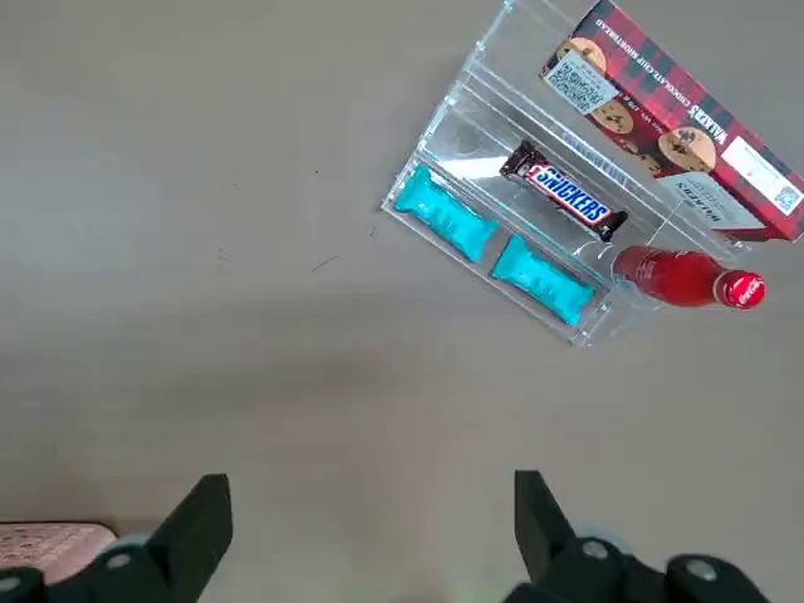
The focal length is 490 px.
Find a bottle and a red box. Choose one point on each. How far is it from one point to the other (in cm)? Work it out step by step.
Bottle: pixel (687, 279), depth ≈ 41.3 cm
Red box: pixel (616, 76), depth ≈ 35.8 cm
Difference across the image ≈ 17.1 cm
Depth difference = 41.3 - 35.8 = 5.5 cm
Straight-line distance = √(difference across the image² + depth difference²) = √(17.1² + 5.5²) = 18.0 cm
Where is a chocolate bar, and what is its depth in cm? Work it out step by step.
Pixel: (529, 166)
Edges: (511, 155), (615, 231)
Size in pixels = √((615 - 511)² + (231 - 155)²) = 129 px
Real size ≈ 13.5 cm
Distance = focal length × real size / size in pixels = 490 × 13.5 / 129 = 51.3 cm
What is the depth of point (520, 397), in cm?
64.7
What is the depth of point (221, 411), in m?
0.646
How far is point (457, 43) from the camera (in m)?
0.576
